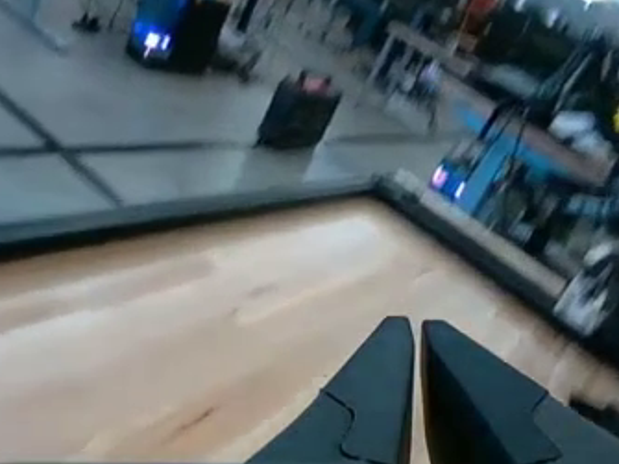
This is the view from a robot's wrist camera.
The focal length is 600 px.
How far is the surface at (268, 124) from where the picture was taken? 3291 mm or so.
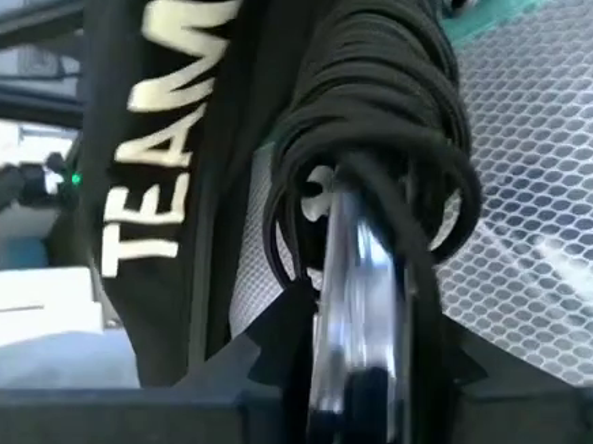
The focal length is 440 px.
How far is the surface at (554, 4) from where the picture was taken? 169 mm or so.
